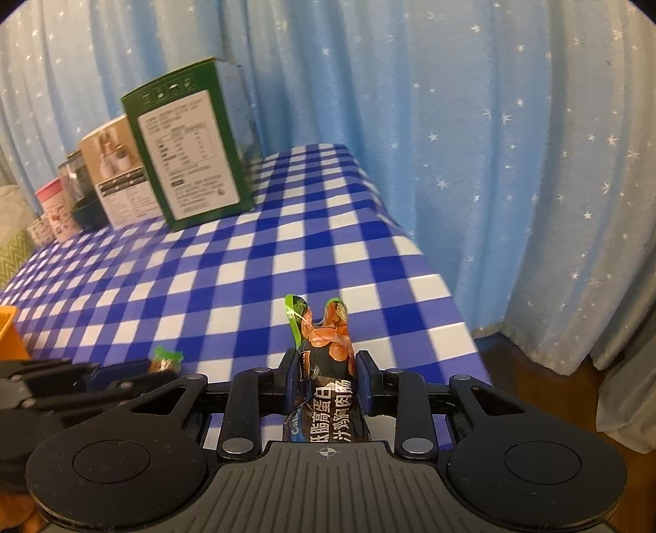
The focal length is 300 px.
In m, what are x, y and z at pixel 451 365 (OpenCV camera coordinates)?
(0.080, 0.052, 0.181)

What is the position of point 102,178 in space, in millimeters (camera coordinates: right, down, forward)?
(-383, -181, 399)

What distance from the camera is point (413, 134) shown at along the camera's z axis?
0.580 meters

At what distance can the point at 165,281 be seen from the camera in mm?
298

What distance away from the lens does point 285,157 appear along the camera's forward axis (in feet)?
1.821

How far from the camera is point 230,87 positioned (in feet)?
1.081

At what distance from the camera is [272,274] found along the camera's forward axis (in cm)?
27.7

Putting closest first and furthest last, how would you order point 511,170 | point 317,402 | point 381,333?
point 317,402 → point 381,333 → point 511,170

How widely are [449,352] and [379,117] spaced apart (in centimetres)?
54.6

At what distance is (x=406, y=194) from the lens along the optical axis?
677 mm

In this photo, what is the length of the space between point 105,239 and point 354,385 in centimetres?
52.3

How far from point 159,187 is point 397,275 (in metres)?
0.315

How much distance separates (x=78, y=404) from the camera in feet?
0.346

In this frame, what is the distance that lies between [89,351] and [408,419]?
0.313 m

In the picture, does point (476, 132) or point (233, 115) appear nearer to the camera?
point (233, 115)

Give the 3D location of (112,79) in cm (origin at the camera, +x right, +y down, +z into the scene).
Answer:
(-58.0, -55.4, 53.4)

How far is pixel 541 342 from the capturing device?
2.739 feet

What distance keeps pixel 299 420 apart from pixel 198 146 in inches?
13.09

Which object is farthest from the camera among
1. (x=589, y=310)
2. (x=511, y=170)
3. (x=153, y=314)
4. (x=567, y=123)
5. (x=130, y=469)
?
(x=589, y=310)

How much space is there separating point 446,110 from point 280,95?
340 millimetres

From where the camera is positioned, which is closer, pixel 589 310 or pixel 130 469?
pixel 130 469

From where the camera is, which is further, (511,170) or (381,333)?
(511,170)

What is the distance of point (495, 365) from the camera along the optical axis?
3.094 ft
